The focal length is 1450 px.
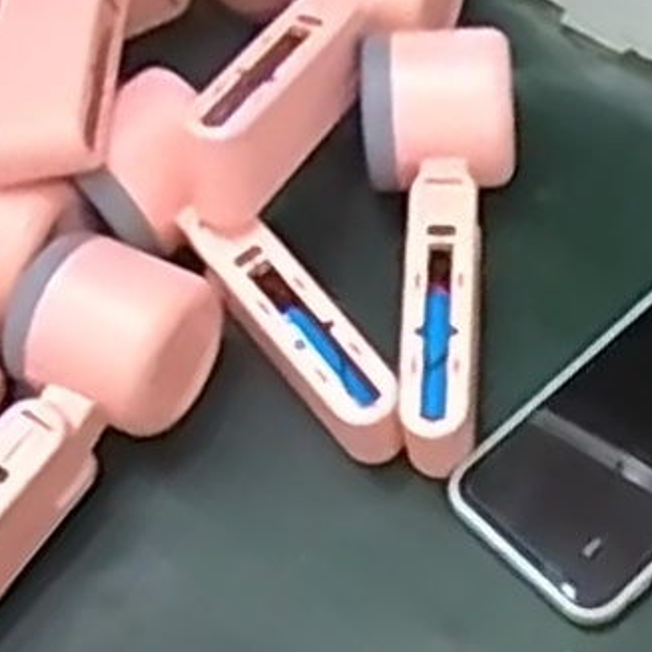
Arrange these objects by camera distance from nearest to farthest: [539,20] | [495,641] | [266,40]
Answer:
[495,641] < [266,40] < [539,20]

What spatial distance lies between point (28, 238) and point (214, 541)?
12.2 cm

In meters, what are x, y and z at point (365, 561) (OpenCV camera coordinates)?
(0.013, 0.079, 0.487)

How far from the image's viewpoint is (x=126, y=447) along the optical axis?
0.511 meters

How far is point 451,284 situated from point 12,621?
0.607 feet

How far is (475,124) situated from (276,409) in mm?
125

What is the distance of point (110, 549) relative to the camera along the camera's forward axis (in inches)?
19.84

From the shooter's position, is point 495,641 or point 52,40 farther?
point 52,40

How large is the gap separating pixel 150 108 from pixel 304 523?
0.157m

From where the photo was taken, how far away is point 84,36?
521mm

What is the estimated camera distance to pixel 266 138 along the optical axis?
0.505 meters

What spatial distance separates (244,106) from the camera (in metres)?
0.494

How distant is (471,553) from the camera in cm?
48.5

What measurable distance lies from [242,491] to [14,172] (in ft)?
0.431

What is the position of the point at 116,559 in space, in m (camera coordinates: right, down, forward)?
(-0.070, 0.079, 0.501)

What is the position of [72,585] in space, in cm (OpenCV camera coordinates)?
(-8.4, 8.8, 50.2)

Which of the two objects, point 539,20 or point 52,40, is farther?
point 539,20

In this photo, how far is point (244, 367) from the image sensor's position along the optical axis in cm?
52.5

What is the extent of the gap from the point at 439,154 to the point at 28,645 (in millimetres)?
219

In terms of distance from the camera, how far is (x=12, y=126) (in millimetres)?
507

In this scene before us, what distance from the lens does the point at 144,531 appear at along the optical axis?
0.503 meters

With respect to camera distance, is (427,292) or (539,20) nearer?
(427,292)

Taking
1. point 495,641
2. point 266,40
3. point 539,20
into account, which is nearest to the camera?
point 495,641
